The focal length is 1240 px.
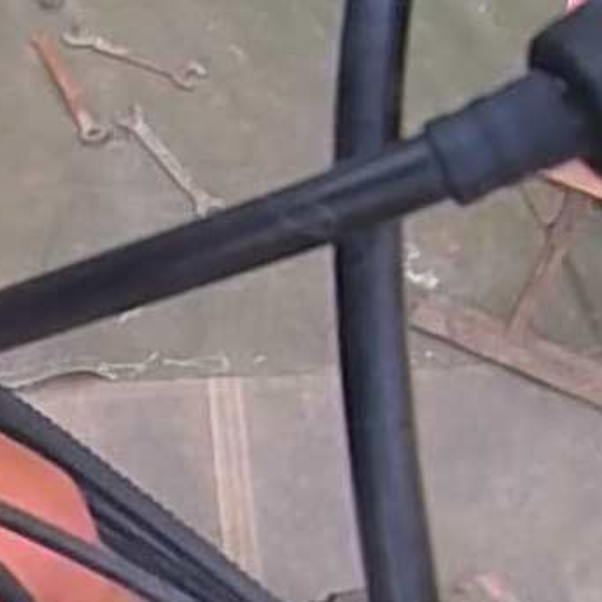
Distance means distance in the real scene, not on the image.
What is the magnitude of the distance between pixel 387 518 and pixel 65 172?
1107mm

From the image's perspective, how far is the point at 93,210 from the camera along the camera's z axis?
116.1 cm

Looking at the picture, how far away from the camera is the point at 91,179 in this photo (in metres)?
1.170

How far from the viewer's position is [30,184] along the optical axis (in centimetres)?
116.3

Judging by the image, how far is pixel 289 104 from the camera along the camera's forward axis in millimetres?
1220

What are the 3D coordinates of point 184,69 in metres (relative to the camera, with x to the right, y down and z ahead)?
(-0.118, -0.236, 1.244)

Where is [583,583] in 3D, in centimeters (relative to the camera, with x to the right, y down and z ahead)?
(22.7, 22.8, 106.0)

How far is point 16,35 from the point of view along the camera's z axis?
1227mm

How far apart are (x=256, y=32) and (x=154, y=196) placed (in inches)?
8.87

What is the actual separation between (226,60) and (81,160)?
0.627 ft

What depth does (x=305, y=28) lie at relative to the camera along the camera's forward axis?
1.269 metres

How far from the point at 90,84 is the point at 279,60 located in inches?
7.64

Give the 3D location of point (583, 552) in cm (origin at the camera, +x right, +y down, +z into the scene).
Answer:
(23.0, 20.4, 106.9)

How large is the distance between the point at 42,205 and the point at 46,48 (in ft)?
0.586

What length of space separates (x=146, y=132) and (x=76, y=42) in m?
0.129

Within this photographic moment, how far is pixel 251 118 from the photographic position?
122.2 centimetres

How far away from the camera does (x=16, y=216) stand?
115.7 centimetres

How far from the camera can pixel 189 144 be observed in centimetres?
120.7
